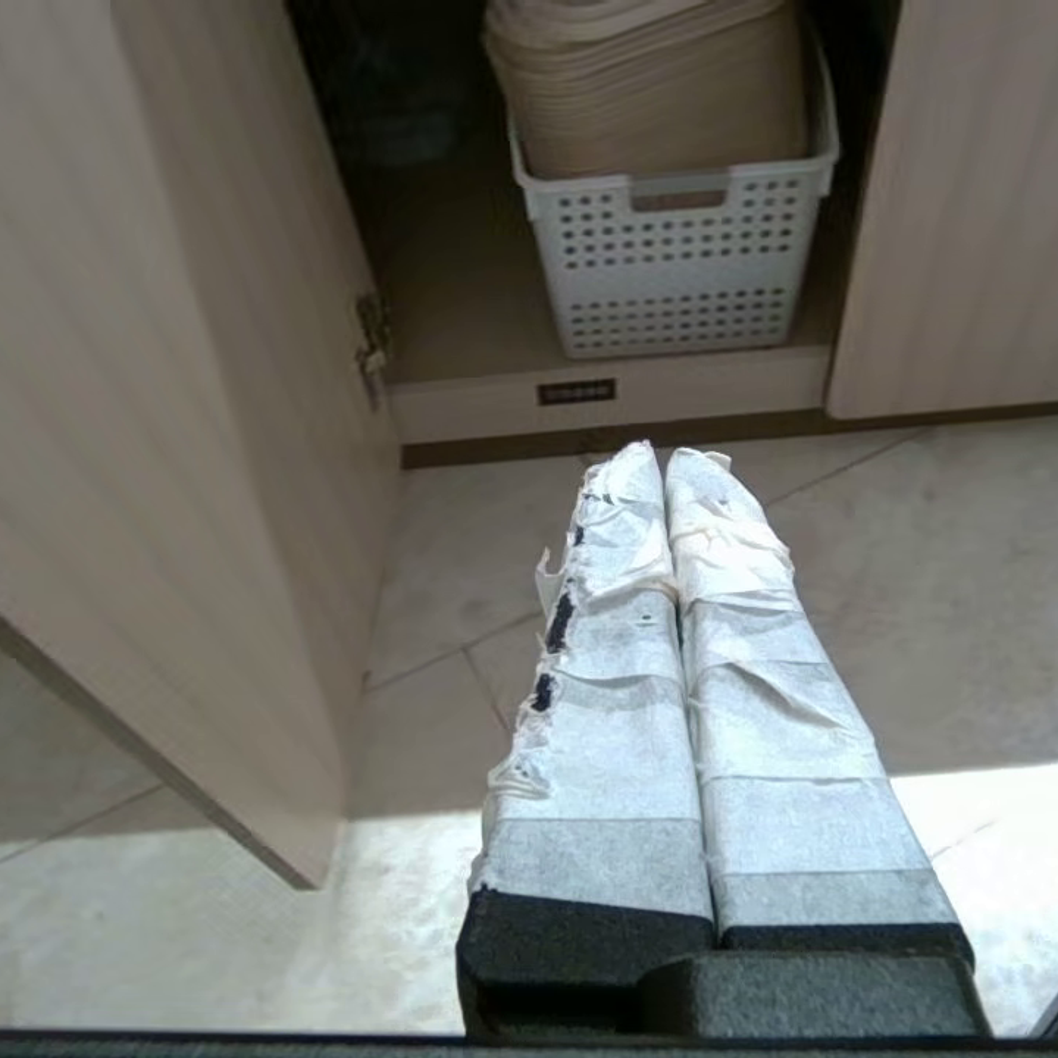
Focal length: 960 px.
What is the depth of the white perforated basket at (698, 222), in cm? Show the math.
Real size ≈ 23.3 cm
Edge pixels: (541, 257), (823, 196)
Size in the image = sqrt((823 - 541)^2 + (257 - 196)^2) = 289 px
Distance from the camera = focal length * real size / size in the image = 960 * 23.3 / 289 = 77.4 cm
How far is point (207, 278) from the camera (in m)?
0.52
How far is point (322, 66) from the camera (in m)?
1.10
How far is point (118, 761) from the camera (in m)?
0.79
